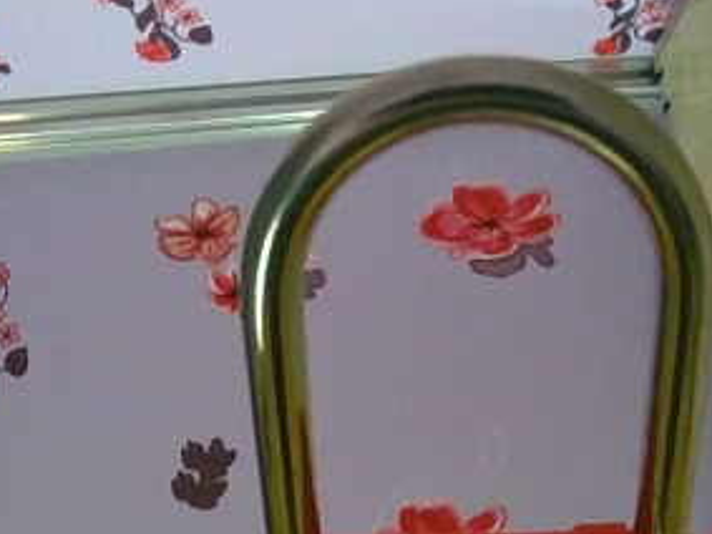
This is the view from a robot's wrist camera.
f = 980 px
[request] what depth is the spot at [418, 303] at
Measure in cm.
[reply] 81.1
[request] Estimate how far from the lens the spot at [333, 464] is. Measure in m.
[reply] 0.766
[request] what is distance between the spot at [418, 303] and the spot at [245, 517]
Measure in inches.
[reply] 8.7
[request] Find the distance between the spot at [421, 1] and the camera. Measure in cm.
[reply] 76.2
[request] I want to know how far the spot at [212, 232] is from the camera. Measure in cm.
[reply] 83.2
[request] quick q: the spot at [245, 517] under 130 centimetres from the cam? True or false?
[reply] True
